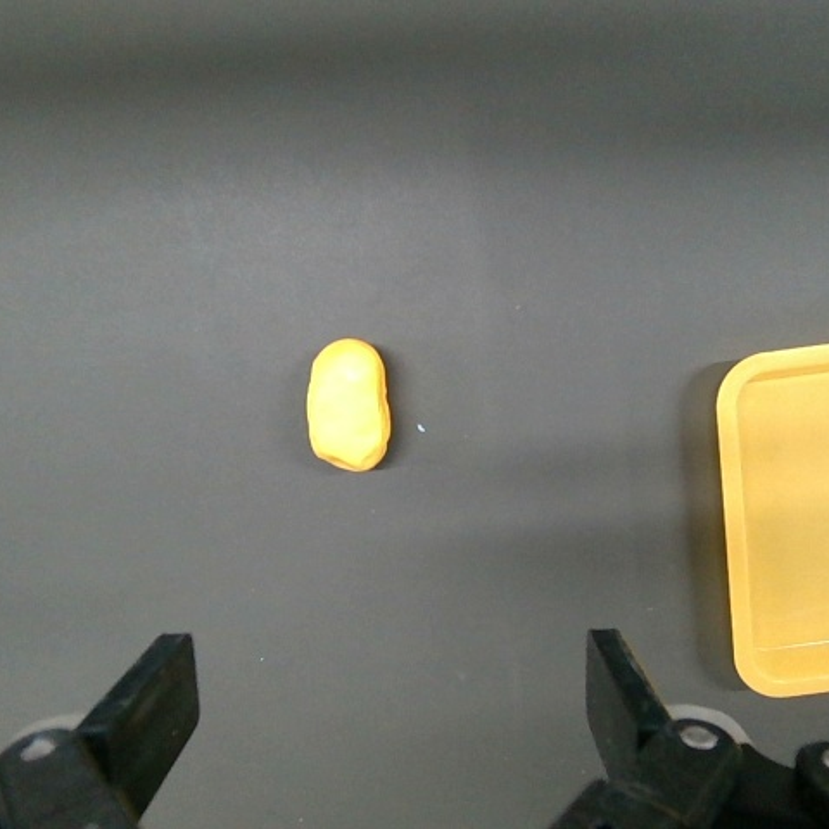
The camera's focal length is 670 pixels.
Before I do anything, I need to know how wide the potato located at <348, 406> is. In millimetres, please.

Around 56 mm across.

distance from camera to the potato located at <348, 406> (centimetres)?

I'd say 45.0 cm.

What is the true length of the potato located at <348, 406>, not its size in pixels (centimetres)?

Looks like 9.0 cm.

